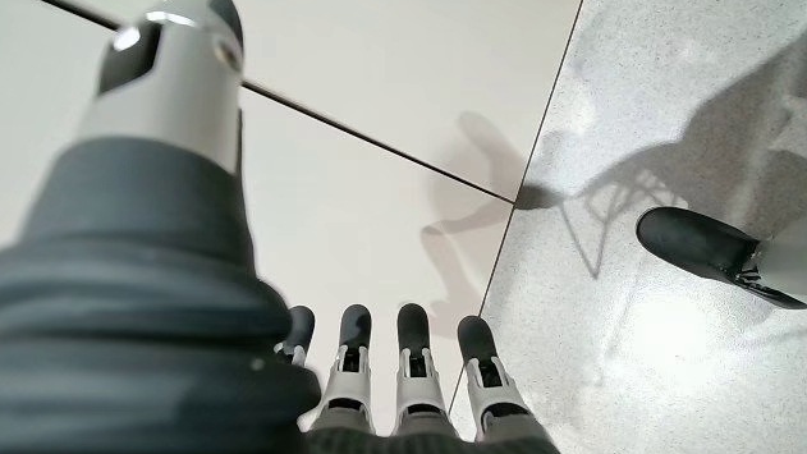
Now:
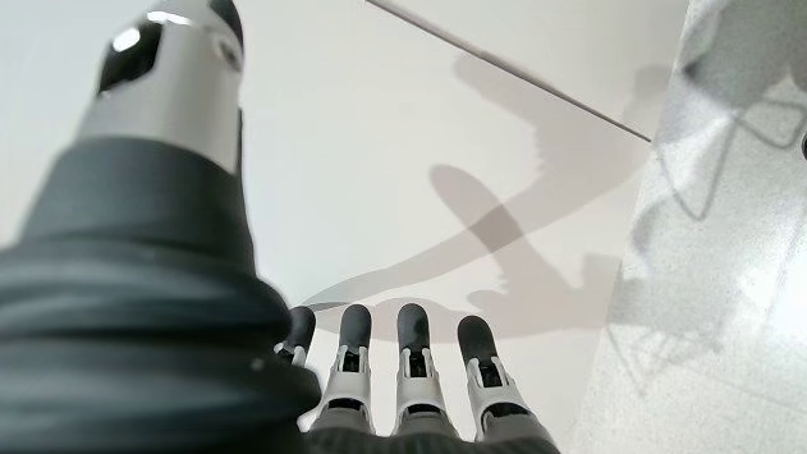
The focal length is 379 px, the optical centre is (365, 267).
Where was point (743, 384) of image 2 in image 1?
[578, 436]
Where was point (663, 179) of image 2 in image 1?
[524, 237]
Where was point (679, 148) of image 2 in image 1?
[539, 211]
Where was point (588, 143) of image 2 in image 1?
[444, 199]
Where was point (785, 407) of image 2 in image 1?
out of view
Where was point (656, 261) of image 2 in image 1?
[514, 313]
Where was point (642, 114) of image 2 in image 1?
[503, 176]
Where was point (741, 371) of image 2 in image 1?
[577, 424]
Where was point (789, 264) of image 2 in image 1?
[621, 328]
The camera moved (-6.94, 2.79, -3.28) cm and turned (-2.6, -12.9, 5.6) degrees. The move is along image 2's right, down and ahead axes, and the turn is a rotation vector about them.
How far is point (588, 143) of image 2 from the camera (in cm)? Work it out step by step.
Same point in image 1: (444, 199)
Lens distortion: small
Without the rotation = (444, 199) rotated by (2.6, 12.9, -5.6) degrees = (532, 163)
Shift in x = 532 - 588 = -56 px
Pixels from centre = 532 - 365 = 167 px
Depth = (focal length * move right - pixels from centre * move ahead) / shift = (379 * (-6.94) - 167 * (-3.28)) / (-56) = (-2630.26 - (-547.76)) / (-56) = -2082.5 / (-56) = 37.2 cm
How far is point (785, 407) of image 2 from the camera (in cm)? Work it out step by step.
Same point in image 1: out of view, so can't triangulate
Estimated depth ≈ 49.6 cm
